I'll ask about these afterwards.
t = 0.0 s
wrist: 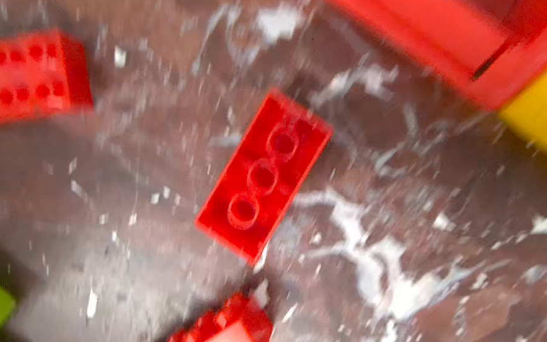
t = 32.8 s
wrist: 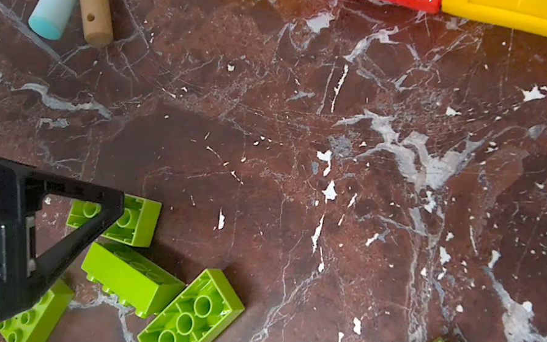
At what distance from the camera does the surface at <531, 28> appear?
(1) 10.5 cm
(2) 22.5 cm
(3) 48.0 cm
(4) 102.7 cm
(2) 22.5 cm
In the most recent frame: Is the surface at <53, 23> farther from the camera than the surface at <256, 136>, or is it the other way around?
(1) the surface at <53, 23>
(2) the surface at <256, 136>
(1) the surface at <53, 23>
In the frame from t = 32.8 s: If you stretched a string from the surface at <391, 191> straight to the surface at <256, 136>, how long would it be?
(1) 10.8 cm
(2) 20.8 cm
(1) 10.8 cm
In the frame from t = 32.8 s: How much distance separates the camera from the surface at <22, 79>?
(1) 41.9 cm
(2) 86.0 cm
(1) 41.9 cm
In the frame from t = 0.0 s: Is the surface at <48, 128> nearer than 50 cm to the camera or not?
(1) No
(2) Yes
(2) Yes
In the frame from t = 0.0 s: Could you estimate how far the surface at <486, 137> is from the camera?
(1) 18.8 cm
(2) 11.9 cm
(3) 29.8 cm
(1) 18.8 cm
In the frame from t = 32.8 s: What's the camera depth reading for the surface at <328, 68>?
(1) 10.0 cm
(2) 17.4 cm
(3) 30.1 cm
(3) 30.1 cm
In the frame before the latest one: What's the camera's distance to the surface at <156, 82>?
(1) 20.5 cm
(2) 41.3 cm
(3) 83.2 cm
(1) 20.5 cm
